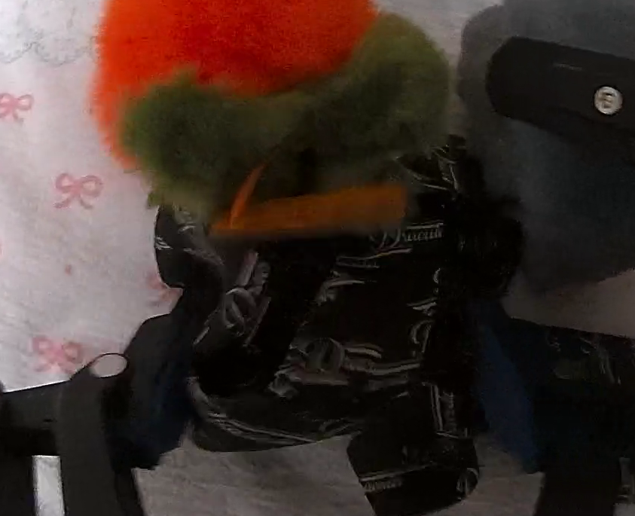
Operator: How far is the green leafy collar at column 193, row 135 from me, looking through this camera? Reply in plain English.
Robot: The depth is 7.4 cm.
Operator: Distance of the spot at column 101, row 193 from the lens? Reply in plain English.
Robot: It's about 12.2 cm away.
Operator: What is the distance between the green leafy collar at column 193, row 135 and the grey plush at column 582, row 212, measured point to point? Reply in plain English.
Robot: Straight line: 7.8 cm.
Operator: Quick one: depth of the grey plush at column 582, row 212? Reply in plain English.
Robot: About 8.6 cm.
